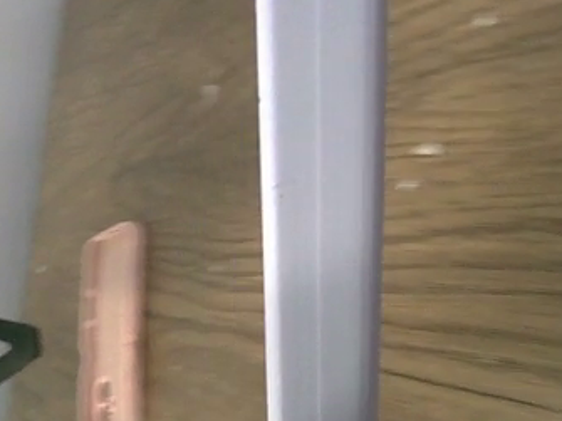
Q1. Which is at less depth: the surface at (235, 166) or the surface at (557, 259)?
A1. the surface at (557, 259)

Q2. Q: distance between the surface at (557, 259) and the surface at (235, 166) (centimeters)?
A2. 21.4 centimetres

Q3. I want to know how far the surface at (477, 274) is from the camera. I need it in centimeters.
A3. 23.8 centimetres

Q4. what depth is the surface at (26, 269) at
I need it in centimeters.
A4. 75.6 centimetres

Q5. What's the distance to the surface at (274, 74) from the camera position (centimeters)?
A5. 6.2 centimetres

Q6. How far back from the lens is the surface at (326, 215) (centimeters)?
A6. 6.4 centimetres

